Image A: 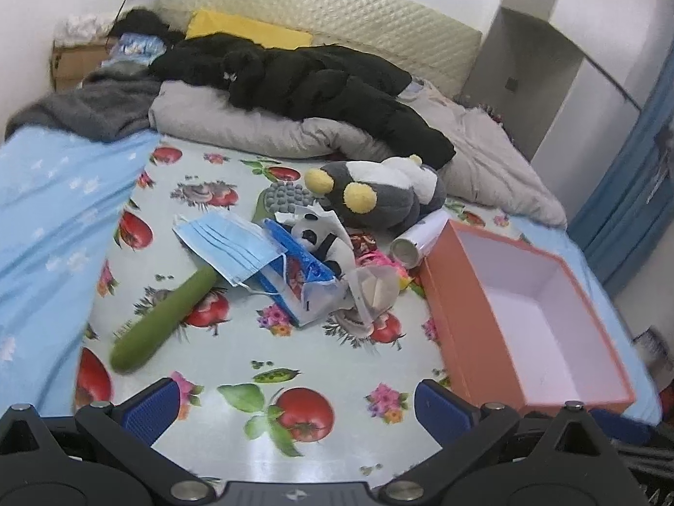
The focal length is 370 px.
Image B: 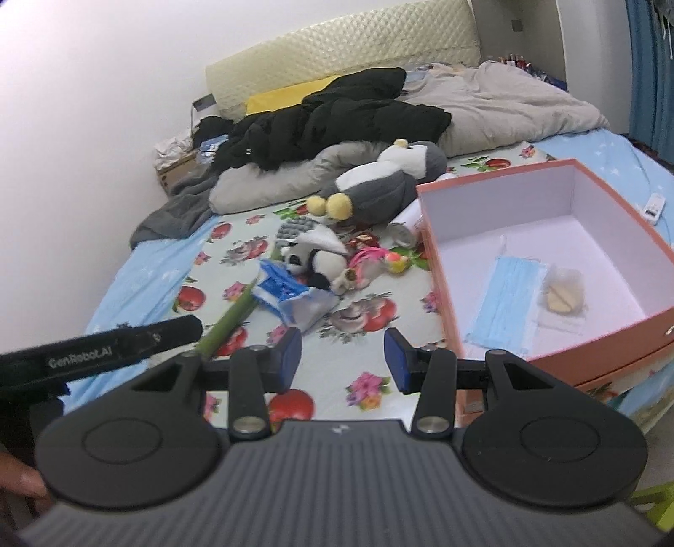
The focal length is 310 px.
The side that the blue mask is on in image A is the left.
